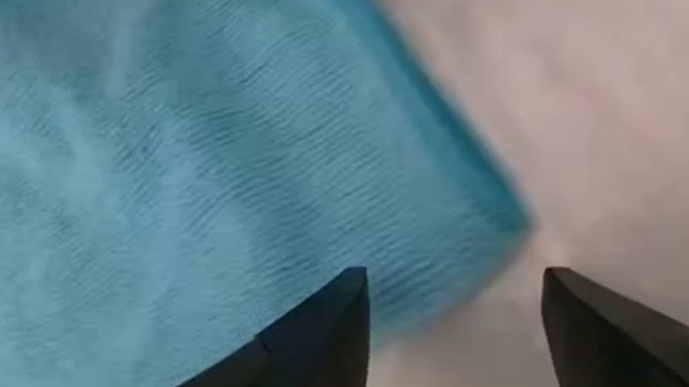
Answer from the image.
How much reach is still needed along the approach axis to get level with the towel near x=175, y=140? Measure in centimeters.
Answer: Around 5 centimeters
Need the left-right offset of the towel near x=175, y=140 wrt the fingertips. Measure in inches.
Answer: Left 3 inches
